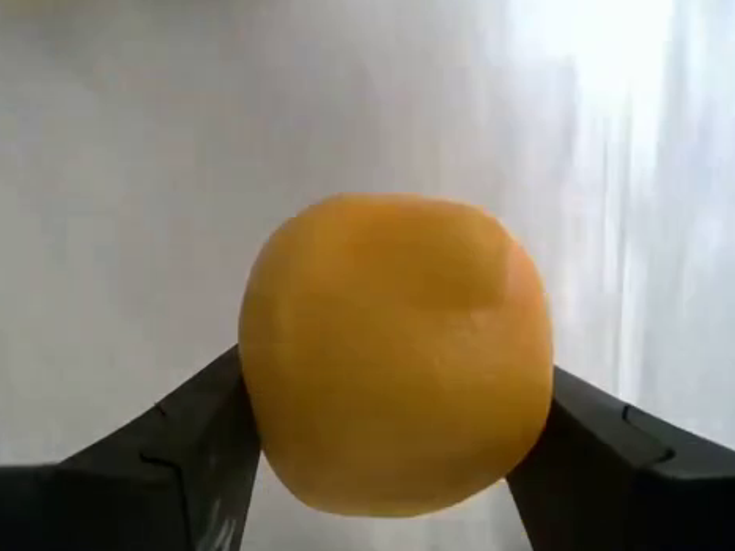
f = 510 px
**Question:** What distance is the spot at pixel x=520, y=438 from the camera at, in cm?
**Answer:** 7.5cm

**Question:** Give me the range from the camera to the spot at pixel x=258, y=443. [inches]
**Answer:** 3.6in

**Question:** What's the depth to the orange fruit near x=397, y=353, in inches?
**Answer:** 2.8in

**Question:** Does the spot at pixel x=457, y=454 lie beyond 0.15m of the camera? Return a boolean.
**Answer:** False

